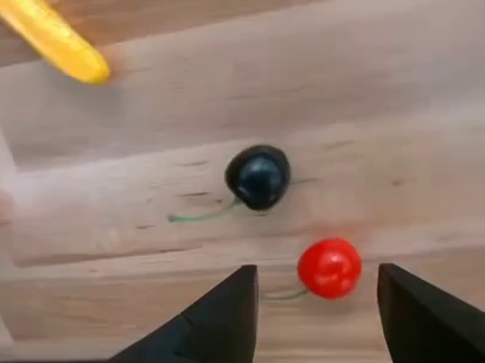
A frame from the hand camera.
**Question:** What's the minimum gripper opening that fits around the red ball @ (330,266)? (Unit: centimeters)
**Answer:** about 2.5 cm

